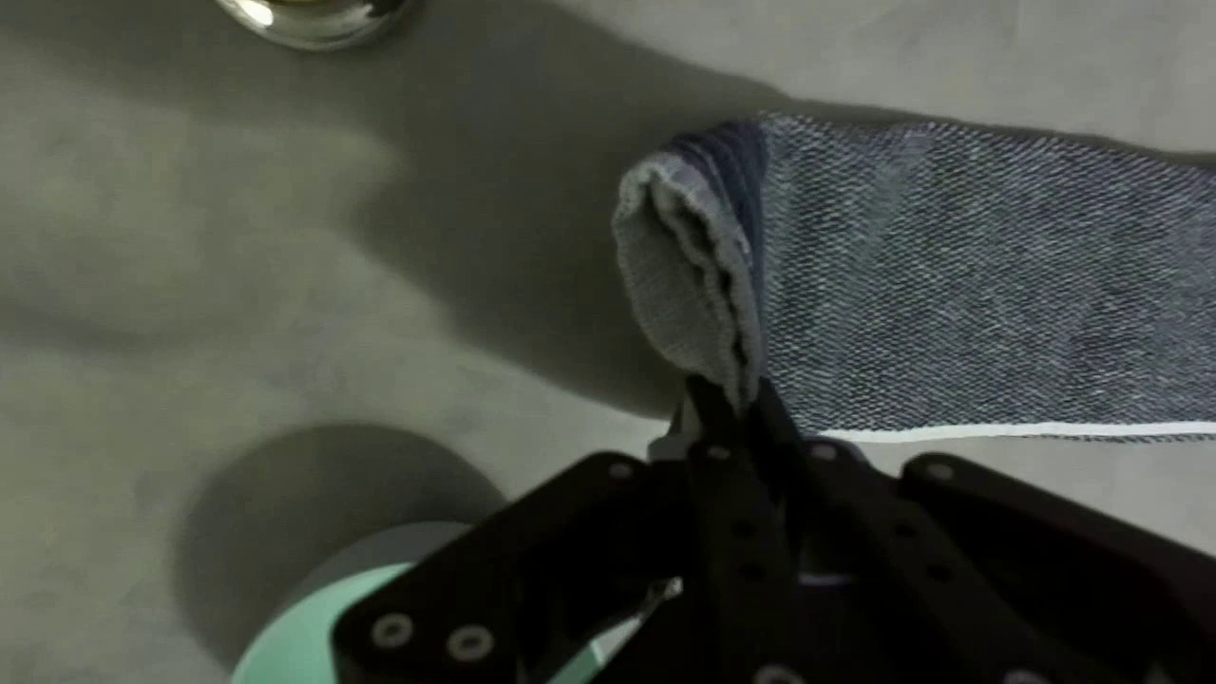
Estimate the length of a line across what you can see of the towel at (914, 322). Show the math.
Physical size ~ 14.9 cm
Opposite edges: (914, 123), (914, 439)
Size in pixels = 439 - 123 = 316 px
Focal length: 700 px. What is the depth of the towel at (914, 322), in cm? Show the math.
Depth = focal length * physical size / size in pixels = 700 * 14.9 / 316 = 33.0 cm
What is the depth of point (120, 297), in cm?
28.1
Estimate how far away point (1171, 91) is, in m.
0.332
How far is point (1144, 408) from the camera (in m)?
0.358
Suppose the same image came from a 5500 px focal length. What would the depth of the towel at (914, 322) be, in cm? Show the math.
Depth = focal length * physical size / size in pixels = 5500 * 14.9 / 316 = 259.3 cm
